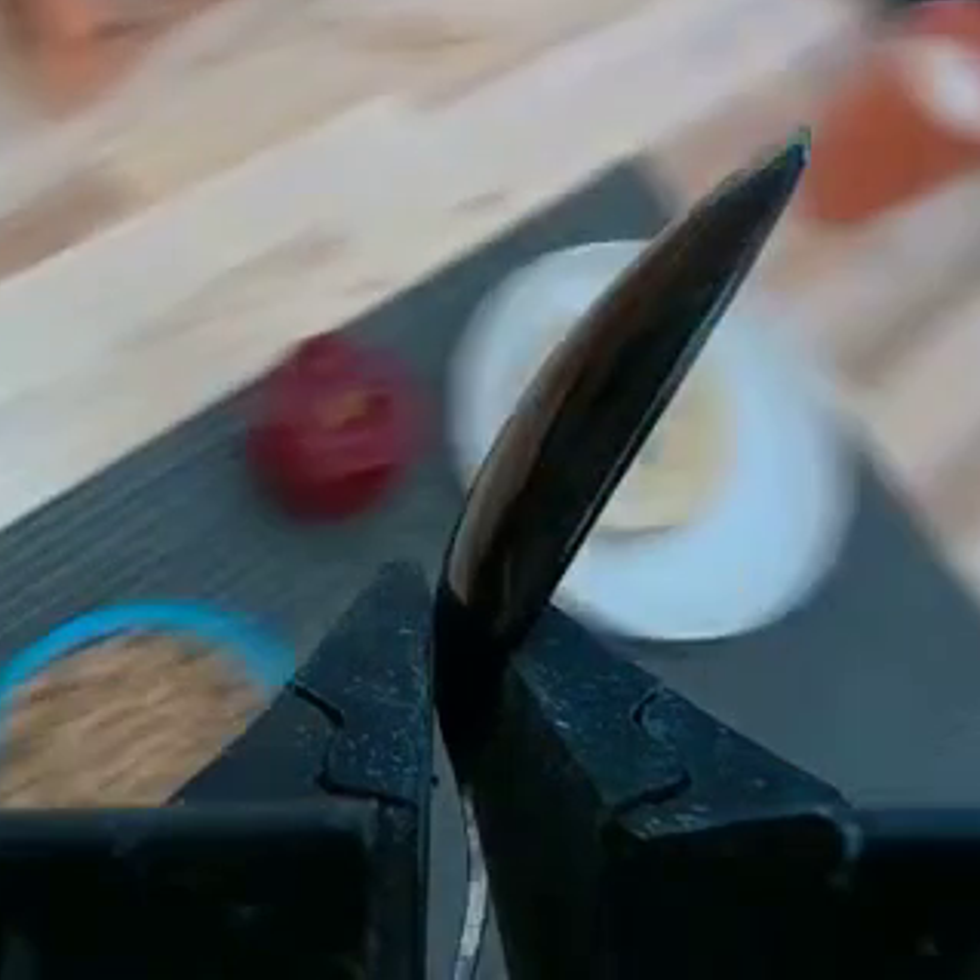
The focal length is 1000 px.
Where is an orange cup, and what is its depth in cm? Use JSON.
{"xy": [953, 102], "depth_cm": 46.2}
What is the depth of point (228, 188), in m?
0.453
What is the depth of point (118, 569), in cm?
38.9
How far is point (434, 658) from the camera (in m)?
0.085
